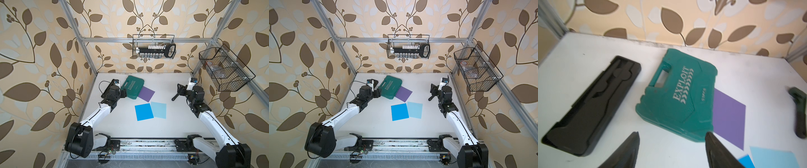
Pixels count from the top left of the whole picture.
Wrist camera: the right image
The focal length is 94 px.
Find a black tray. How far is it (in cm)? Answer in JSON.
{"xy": [593, 104], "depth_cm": 22.1}
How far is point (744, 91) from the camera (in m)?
0.368
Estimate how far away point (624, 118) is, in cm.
24.4
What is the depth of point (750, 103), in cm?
34.5
